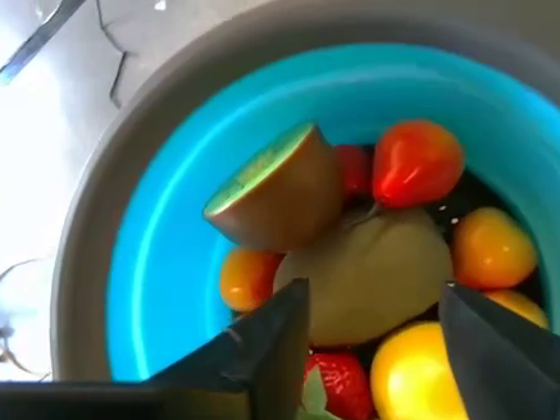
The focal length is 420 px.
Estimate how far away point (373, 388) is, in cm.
14.3
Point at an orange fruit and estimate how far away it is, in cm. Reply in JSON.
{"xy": [250, 264], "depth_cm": 17.4}
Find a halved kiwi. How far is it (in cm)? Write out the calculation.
Pixel: (273, 209)
Endpoints: (231, 238), (335, 157)
Apparent size = √((335 - 231)² + (238 - 157)²) = 132 px
Real size ≈ 4.4 cm
Distance from the camera = focal length × real size / apparent size = 420 × 4.4 / 132 = 14.0 cm
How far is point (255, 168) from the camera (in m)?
0.14
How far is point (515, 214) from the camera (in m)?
0.15
